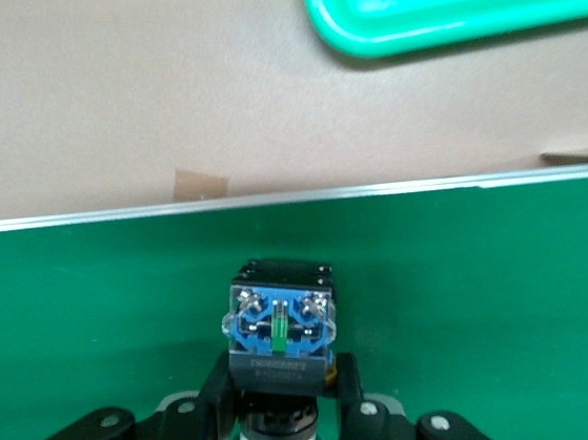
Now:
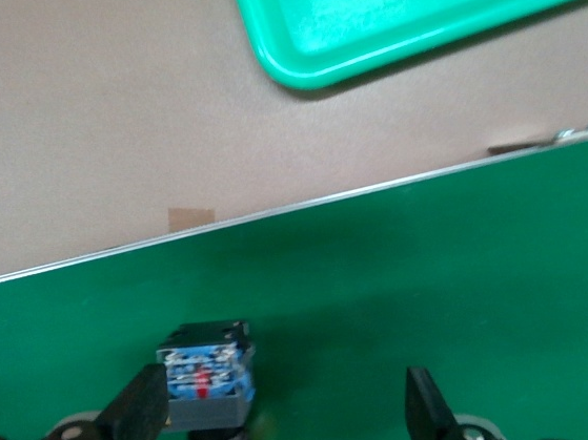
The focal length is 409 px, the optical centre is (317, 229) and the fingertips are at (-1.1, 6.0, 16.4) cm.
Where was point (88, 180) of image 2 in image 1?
[86, 123]
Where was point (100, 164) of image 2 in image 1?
[102, 106]
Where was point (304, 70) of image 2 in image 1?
[360, 33]
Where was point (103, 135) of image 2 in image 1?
[110, 73]
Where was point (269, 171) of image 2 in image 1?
[298, 144]
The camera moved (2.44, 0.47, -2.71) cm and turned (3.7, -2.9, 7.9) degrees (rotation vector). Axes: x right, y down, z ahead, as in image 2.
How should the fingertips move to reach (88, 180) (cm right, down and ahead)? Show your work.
Match in image 1: (86, 123)
Lens distortion: small
Corrected for the turn = (86, 123) rotated by (-3.7, 2.9, -7.9) degrees = (105, 183)
Parallax in x = 105 - 88 = 17 px
Pixels from centre = 105 - 317 = -212 px
Depth = (focal length * move right - pixels from centre * move ahead) / parallax = (409 * 2.44 - (-212) * (-2.71)) / 17 = (997.96 - 574.52) / 17 = 423.44 / 17 = 24.9 cm
Right of the camera ~ -14.1 cm
Down from the camera ~ -3.1 cm
From the fingertips = (right, down, depth) - fingertips = (-14.1, -3.1, 24.9) - (-1.1, 6.0, 16.4) = (-13.0, -9.1, 8.5) cm
Would the fingertips close on that exact spot? no
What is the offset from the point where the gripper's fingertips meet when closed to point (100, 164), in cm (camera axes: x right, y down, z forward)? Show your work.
Match in image 1: (102, 106)
Lens distortion: small
Corrected for the turn = (102, 106) rotated by (-3.7, 2.9, -7.9) degrees = (118, 165)
Parallax in x = 118 - 100 = 18 px
Pixels from centre = 118 - 317 = -199 px
Depth = (focal length * move right - pixels from centre * move ahead) / parallax = (409 * 2.44 - (-199) * (-2.71)) / 18 = (997.96 - 539.29) / 18 = 458.67 / 18 = 25.5 cm
Right of the camera ~ -13.7 cm
Down from the camera ~ -4.1 cm
From the fingertips = (right, down, depth) - fingertips = (-13.7, -4.1, 25.5) - (-1.1, 6.0, 16.4) = (-12.6, -10.1, 9.1) cm
Would the fingertips close on that exact spot? no
